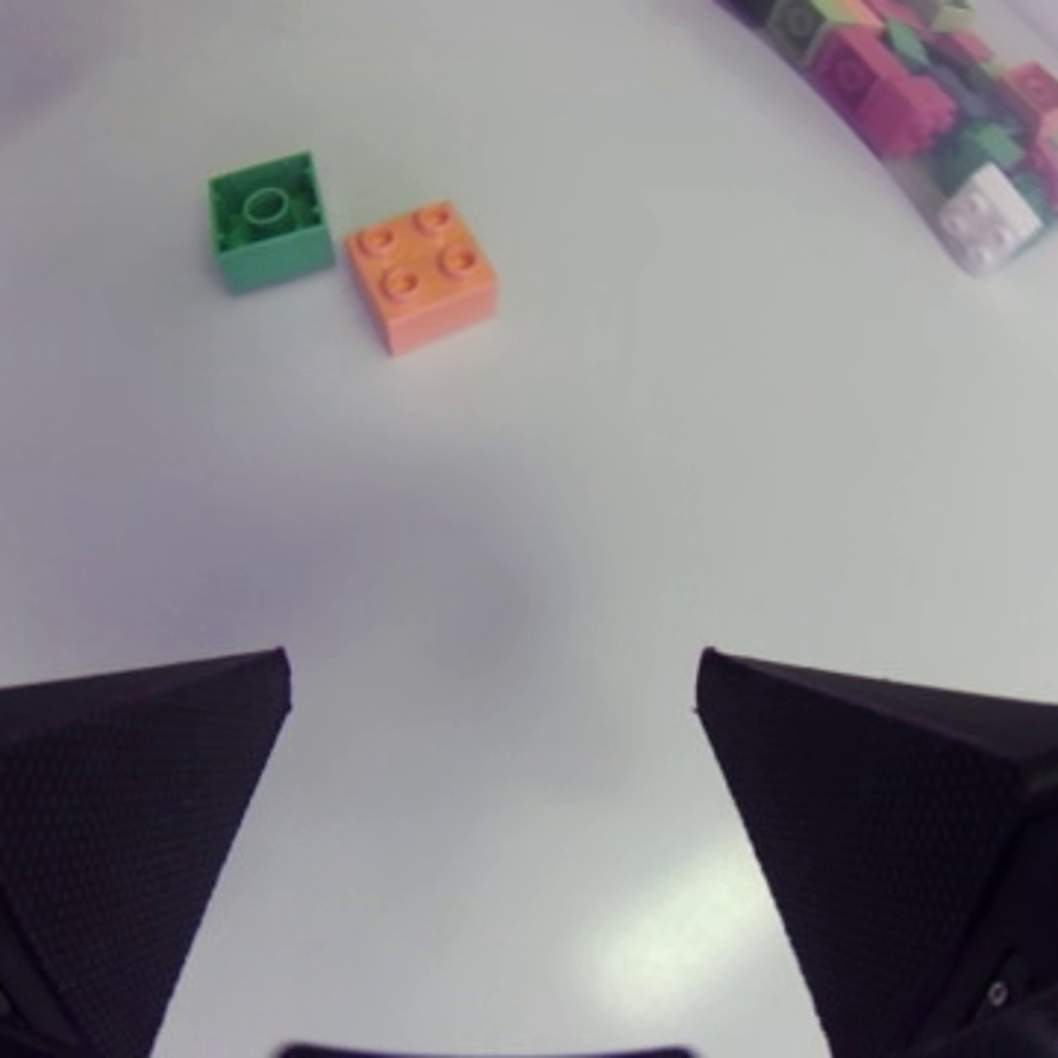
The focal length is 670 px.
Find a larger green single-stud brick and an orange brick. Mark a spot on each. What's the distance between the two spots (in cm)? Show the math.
Larger green single-stud brick: at (271, 233), depth ≈ 17.1 cm
Orange brick: at (421, 265), depth ≈ 16.7 cm
Offset in the image plane ≈ 4.6 cm
Depth offset = 17.1 - 16.7 = 0.4 cm
Distance = sqrt(offset in the image plane^2 + depth offset^2) = sqrt(4.6^2 + 0.4^2) = 4.6 cm
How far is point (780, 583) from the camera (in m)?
0.172
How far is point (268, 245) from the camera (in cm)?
16.3
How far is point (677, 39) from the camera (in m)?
0.231
